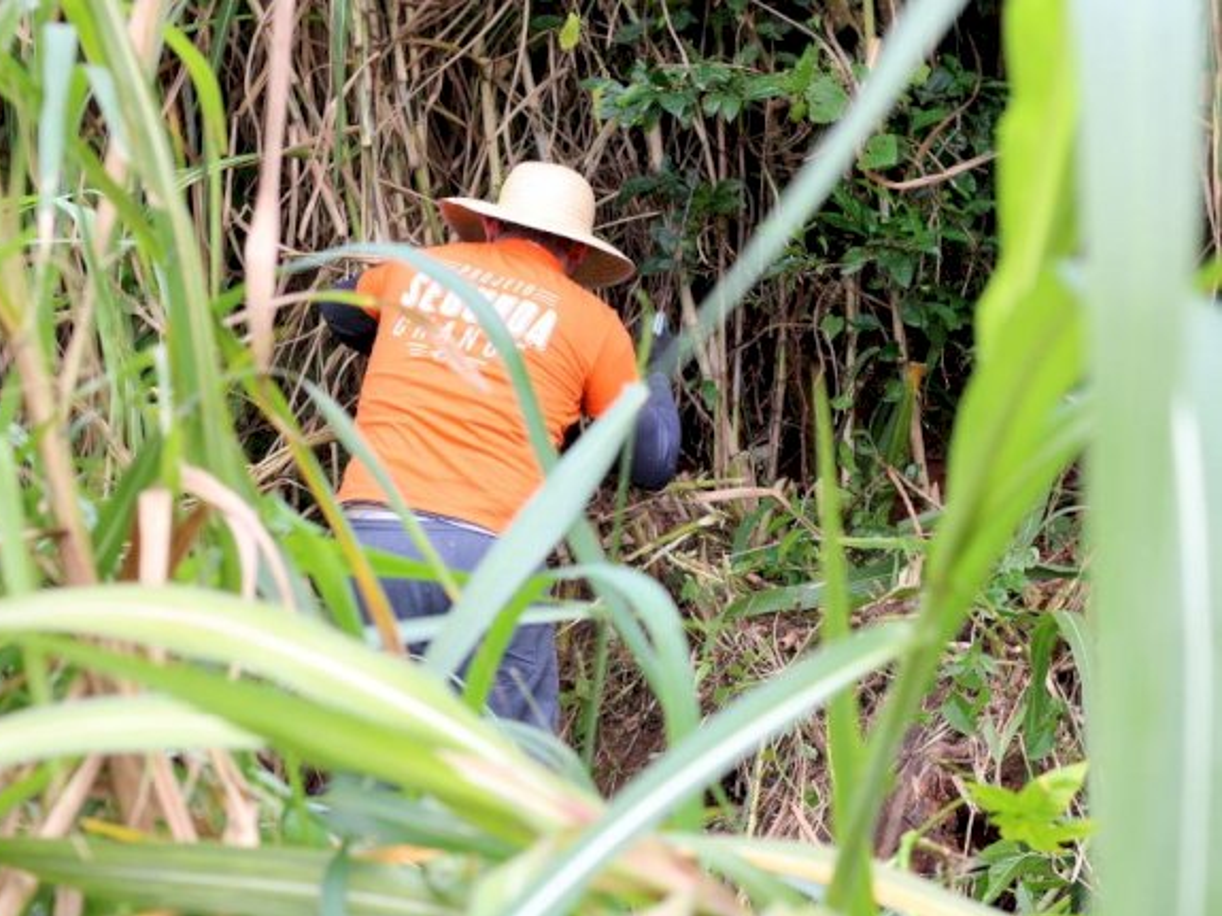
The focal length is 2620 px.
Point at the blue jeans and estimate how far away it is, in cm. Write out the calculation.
Pixel: (430, 600)
Endpoints: (370, 517), (555, 732)
Span in pixels = √((555 - 370)² + (732 - 517)²) = 284 px
Real span ≈ 47.2 cm
Distance from the camera = focal length × real span / span in pixels = 2620 × 47.2 / 284 = 435.4 cm
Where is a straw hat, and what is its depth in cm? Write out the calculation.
Pixel: (545, 213)
Endpoints: (445, 198), (634, 266)
Span in pixels = √((634 - 445)² + (266 - 198)²) = 201 px
Real span ≈ 35.3 cm
Distance from the camera = focal length × real span / span in pixels = 2620 × 35.3 / 201 = 460.1 cm
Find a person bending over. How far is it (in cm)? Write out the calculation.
Pixel: (479, 400)
Endpoints: (491, 710), (525, 162)
Span in pixels = √((525 - 491)² + (710 - 162)²) = 549 px
Real span ≈ 93.1 cm
Distance from the camera = focal length × real span / span in pixels = 2620 × 93.1 / 549 = 444.3 cm
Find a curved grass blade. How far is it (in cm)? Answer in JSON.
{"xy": [215, 642], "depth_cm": 198.8}
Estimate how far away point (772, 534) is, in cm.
507.2
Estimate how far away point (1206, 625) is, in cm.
186.9
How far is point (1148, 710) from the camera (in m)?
1.854
